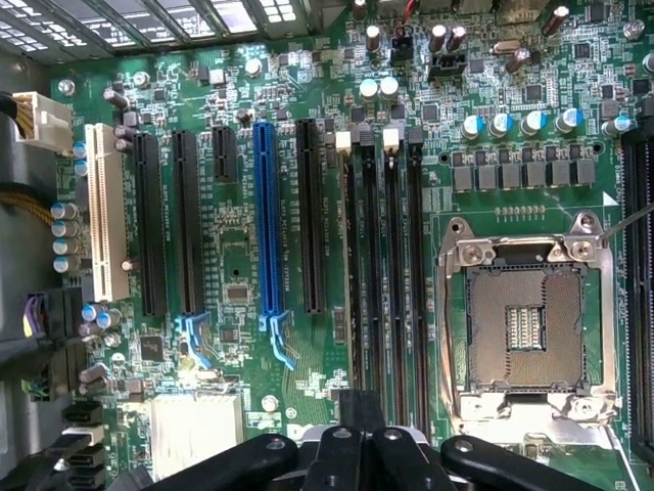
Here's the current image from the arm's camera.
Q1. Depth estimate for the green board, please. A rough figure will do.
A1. 193 millimeters

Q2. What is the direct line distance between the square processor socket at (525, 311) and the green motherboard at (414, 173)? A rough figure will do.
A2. 81 millimeters

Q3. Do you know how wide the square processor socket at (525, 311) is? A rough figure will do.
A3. 49 millimeters

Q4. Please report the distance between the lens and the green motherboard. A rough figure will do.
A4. 184 millimeters

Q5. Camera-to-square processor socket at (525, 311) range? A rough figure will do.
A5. 183 millimeters

